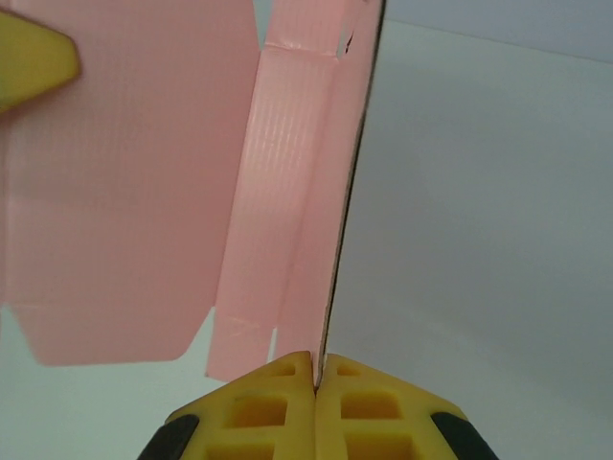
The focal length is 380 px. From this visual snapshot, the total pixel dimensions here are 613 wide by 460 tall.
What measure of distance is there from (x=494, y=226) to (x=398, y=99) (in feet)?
0.644

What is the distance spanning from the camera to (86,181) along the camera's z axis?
11.4 cm

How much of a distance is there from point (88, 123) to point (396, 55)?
0.463 metres

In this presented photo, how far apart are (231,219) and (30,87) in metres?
0.068

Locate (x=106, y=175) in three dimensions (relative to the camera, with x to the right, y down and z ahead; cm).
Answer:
(-6.3, -1.7, 11.7)

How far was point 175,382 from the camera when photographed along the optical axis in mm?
319

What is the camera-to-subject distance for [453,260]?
33.7 centimetres

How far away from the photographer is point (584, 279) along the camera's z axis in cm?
31.0

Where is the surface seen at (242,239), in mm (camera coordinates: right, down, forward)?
(-23, 3, 132)

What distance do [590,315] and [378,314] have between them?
6.57 inches

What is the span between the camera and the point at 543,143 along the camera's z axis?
1.263 feet

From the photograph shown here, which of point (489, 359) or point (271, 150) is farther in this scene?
point (489, 359)

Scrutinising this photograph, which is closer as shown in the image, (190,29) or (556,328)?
(190,29)

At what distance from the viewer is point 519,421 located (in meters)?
0.267

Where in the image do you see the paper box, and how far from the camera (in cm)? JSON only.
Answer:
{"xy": [144, 192], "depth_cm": 12.2}

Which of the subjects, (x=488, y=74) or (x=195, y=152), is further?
(x=488, y=74)

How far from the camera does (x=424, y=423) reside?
0.202 ft

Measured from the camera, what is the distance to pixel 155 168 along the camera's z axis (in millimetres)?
123
